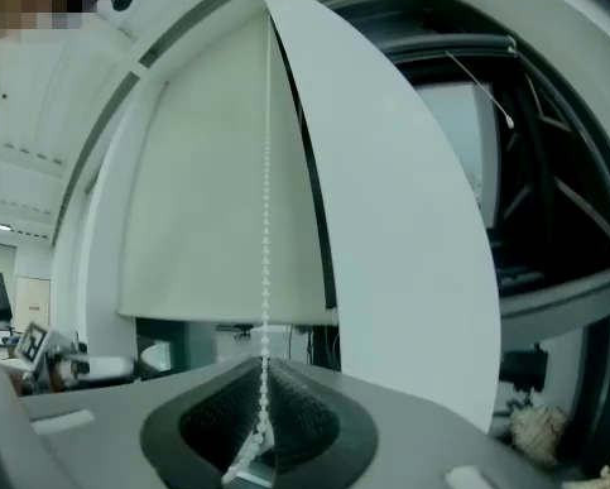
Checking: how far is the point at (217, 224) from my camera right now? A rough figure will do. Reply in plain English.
Around 0.33 m.
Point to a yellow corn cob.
I'd need a view that shows the yellow corn cob, and this one doesn't.
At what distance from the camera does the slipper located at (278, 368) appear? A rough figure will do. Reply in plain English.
I can't tell, because I don't see any slipper.
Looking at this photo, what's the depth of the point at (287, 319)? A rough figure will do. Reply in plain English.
Roughly 0.26 m from the viewpoint.
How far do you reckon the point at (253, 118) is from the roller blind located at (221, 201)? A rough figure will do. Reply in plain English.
It comes to 0.21 m.
